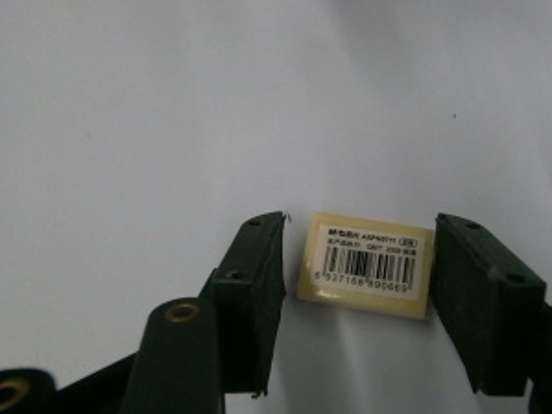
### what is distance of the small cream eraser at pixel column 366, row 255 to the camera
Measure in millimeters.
102 millimeters.

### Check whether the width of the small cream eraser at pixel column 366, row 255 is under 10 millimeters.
No.

